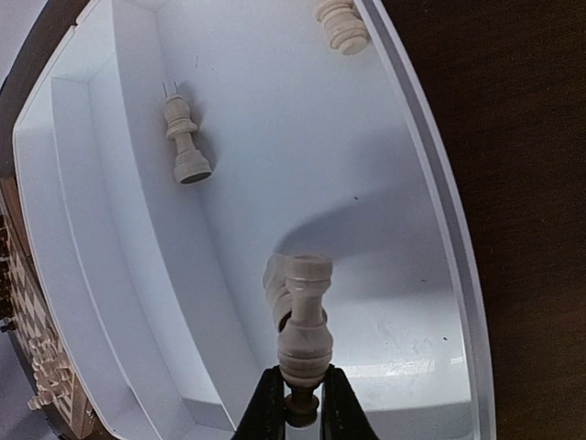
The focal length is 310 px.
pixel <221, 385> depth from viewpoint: 4.8 inches.
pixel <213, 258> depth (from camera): 5.6 inches.
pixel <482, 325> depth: 2.5 inches.
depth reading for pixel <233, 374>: 5.1 inches.
